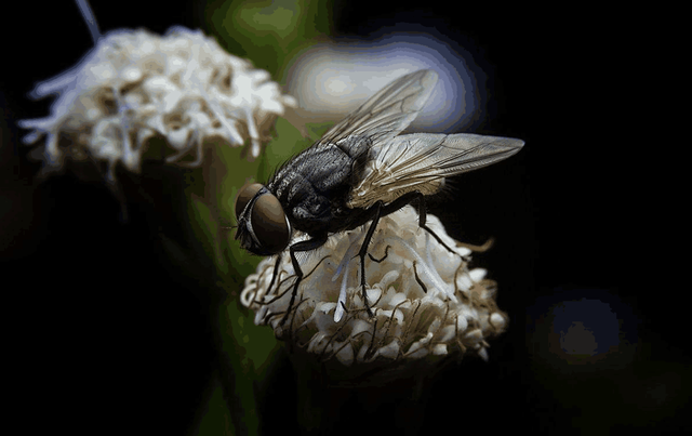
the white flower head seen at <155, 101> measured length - 0.4 in
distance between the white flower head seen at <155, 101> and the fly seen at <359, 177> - 0.4 in
